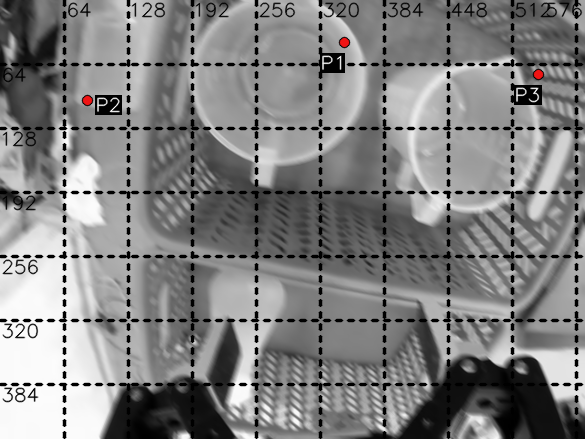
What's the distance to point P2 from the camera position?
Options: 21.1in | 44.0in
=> 44.0in
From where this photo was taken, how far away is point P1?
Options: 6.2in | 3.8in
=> 6.2in
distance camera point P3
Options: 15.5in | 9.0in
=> 9.0in
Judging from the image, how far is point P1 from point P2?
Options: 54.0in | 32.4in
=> 54.0in
